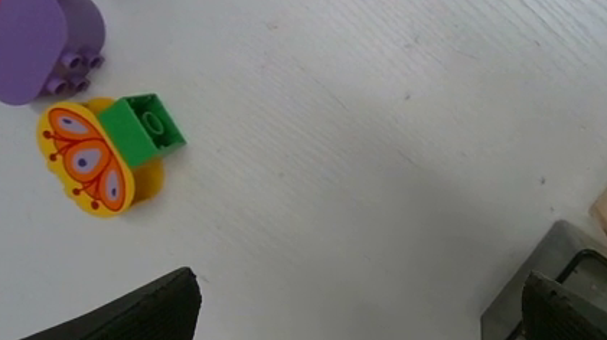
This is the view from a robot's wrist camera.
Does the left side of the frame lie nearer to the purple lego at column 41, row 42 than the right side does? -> Yes.
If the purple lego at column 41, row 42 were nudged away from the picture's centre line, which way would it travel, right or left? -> Left.
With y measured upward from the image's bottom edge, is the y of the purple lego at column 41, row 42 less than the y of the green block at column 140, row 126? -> No.
